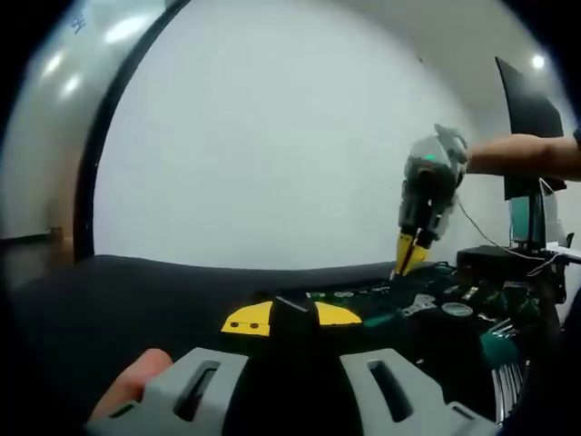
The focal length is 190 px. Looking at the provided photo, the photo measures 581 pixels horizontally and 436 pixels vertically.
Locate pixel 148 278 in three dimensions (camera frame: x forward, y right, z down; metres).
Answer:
(0.271, -0.274, 0.113)

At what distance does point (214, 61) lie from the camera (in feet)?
1.426

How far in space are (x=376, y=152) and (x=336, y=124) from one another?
0.640 feet

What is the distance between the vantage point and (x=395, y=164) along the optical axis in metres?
0.703

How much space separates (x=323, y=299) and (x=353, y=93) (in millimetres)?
736

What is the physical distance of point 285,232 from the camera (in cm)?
54.9

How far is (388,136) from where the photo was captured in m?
0.687

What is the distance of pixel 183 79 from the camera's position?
0.408 metres

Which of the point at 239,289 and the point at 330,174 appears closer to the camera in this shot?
the point at 239,289

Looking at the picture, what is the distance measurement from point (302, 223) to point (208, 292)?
35.5 centimetres

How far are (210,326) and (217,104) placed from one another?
0.550 meters

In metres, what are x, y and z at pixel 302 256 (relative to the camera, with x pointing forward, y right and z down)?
(0.571, 0.025, 0.116)

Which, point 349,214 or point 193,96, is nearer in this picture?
point 193,96

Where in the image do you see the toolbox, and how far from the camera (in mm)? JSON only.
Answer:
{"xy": [427, 300], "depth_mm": 231}

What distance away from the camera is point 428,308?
20.2cm

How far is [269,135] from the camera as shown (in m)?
0.518

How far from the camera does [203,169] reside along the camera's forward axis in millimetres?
460

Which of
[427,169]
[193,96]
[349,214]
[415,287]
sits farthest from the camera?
[349,214]
